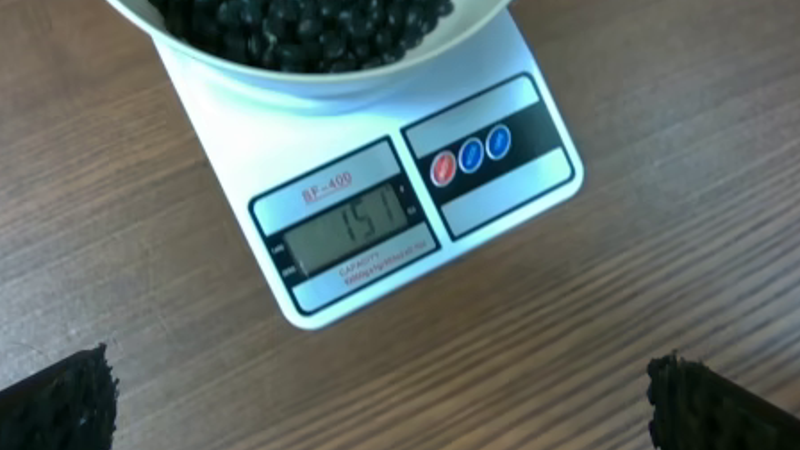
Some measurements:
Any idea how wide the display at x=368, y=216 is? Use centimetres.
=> 2.0 cm
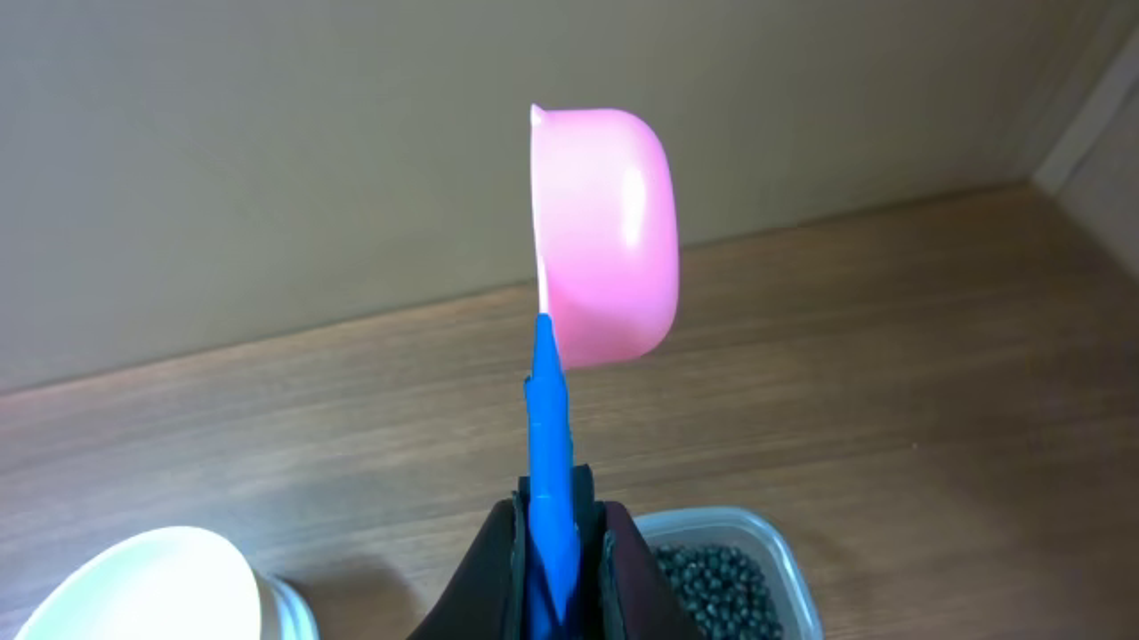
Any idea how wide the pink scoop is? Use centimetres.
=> 3.1 cm
